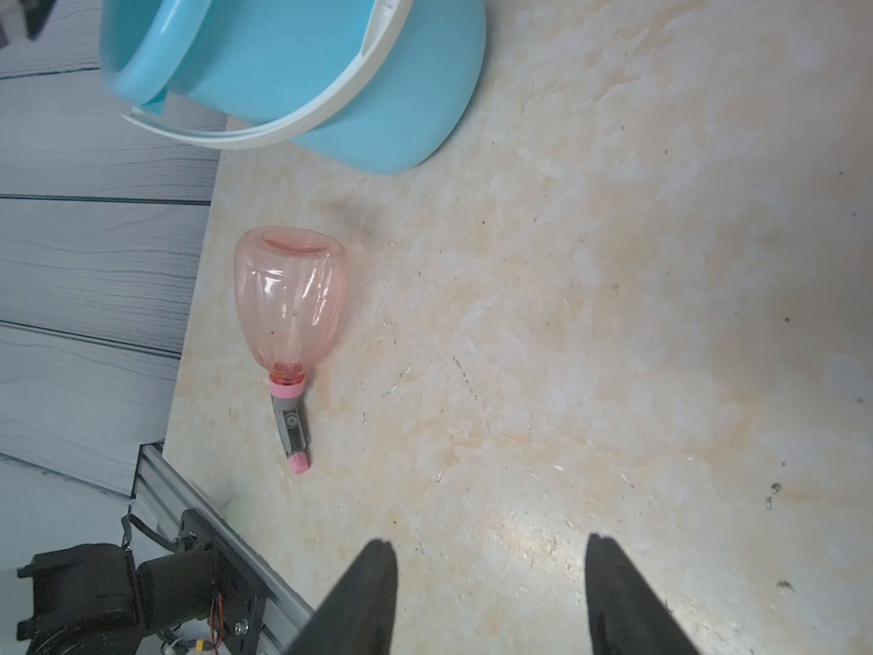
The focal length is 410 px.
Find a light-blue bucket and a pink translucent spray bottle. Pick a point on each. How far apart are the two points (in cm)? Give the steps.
Light-blue bucket: at (313, 26), depth ≈ 20.3 cm
Pink translucent spray bottle: at (289, 263), depth ≈ 30.6 cm
Offset across the image ≈ 11.6 cm
Depth offset = 30.6 − 20.3 = 10.3 cm
Total distance = √(offset across the image² + depth offset²) = √(11.6² + 10.3²) = 15.5 cm
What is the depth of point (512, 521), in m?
0.247
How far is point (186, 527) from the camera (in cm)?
46.6
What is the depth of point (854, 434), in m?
0.164
